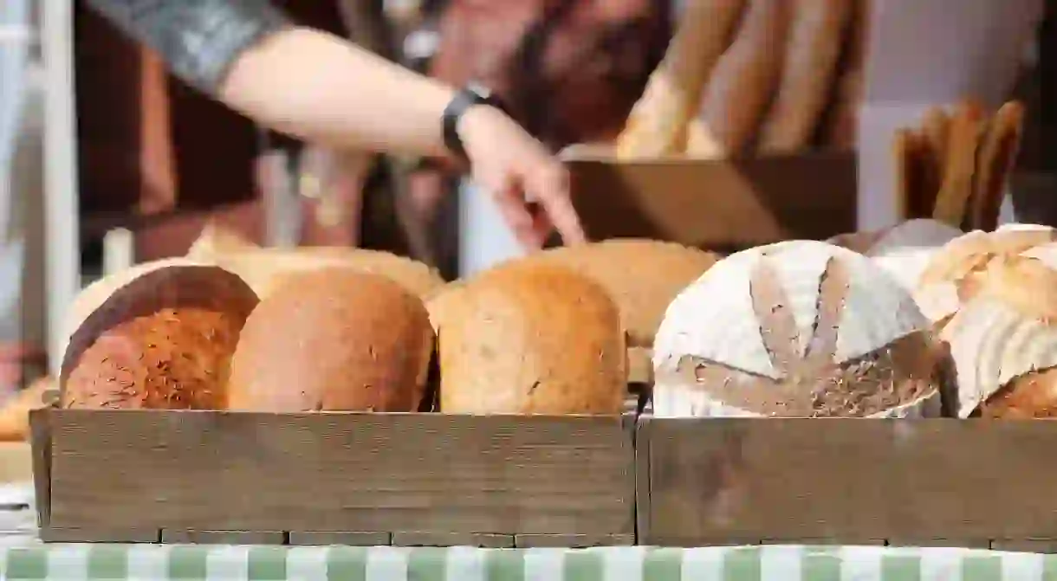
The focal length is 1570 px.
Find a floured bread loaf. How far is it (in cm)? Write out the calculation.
Position in the image: (795, 340)
Edges: (656, 340), (932, 342)
Size in pixels = sqrt((932 - 656)^2 + (342 - 340)^2) = 276 px
Real size ≈ 18.7 cm
Depth = focal length * real size / size in pixels = 1570 * 18.7 / 276 = 106.4 cm
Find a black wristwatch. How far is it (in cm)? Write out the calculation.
Position in the image: (457, 111)
Edges: (445, 145), (481, 86)
Size in pixels = sqrt((481 - 445)^2 + (145 - 86)^2) = 69 px
Real size ≈ 6.9 cm
Depth = focal length * real size / size in pixels = 1570 * 6.9 / 69 = 157.0 cm
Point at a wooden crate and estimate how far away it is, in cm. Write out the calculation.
Position in the image: (335, 476)
Edges: (35, 472), (631, 480)
Size in pixels = sqrt((631 - 35)^2 + (480 - 472)^2) = 596 px
Real size ≈ 40.2 cm
Depth = focal length * real size / size in pixels = 1570 * 40.2 / 596 = 105.9 cm
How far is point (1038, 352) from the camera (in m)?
1.07
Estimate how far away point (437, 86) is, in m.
1.54
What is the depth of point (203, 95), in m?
1.57
